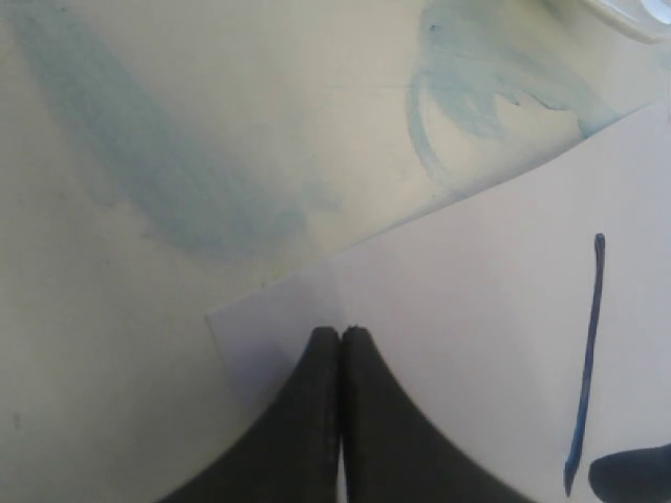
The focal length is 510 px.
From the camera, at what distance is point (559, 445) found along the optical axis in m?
0.170

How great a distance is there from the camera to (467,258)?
158 mm

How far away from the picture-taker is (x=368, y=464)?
67mm

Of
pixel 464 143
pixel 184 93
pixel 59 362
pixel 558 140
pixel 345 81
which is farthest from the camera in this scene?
pixel 558 140

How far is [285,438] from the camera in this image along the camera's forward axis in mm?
73

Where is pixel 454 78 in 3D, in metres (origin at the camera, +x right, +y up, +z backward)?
(0.039, 0.049, -0.168)

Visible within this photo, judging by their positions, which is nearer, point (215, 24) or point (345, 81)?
point (215, 24)

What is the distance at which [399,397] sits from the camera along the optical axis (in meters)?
0.086

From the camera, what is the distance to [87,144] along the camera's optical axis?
0.329 ft

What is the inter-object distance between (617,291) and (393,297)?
0.117 metres

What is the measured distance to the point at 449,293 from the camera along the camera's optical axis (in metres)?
0.151

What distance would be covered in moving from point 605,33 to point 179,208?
8.46 inches

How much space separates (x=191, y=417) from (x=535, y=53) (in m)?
0.175

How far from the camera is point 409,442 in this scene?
7.3 cm

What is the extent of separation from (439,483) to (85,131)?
0.285ft

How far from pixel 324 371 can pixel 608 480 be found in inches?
5.49

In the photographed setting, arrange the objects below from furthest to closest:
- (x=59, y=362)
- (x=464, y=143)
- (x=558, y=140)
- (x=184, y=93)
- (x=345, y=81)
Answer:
(x=558, y=140)
(x=464, y=143)
(x=345, y=81)
(x=184, y=93)
(x=59, y=362)

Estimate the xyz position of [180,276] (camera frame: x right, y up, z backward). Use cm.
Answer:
(-3.2, -1.0, -10.7)

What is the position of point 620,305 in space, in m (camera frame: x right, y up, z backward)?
(0.113, -0.031, -0.206)

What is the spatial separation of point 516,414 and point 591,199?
0.094 m

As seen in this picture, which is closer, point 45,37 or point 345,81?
point 45,37

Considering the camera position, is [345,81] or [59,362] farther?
[345,81]

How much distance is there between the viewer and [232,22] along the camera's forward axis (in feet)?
0.404
